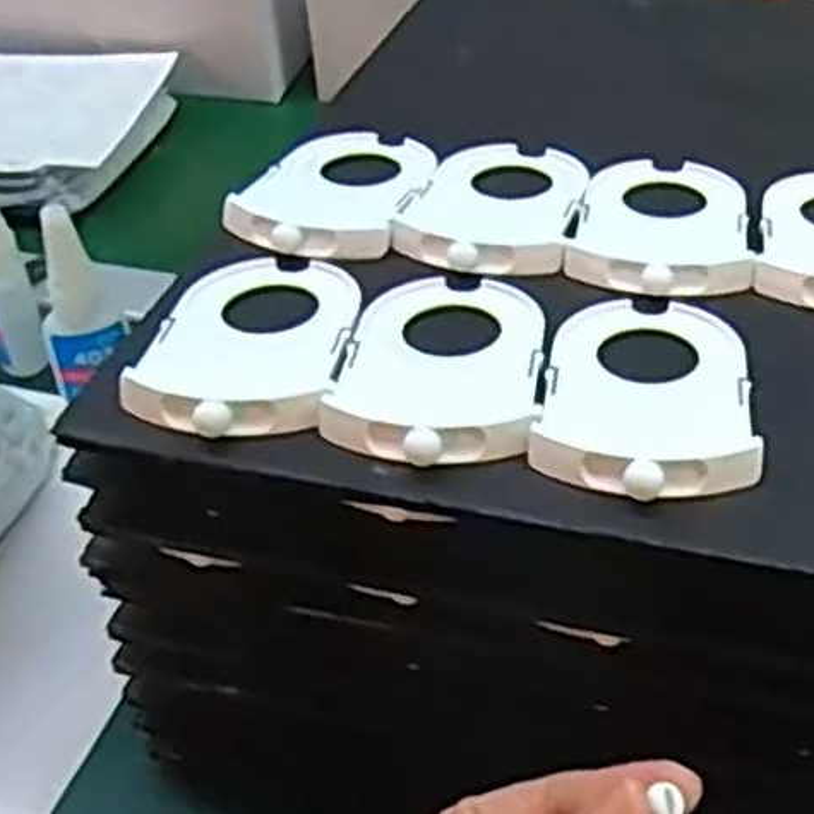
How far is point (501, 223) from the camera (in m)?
0.406
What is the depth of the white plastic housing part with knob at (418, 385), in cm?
34.1
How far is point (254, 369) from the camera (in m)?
0.343
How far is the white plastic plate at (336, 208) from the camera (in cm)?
41.9
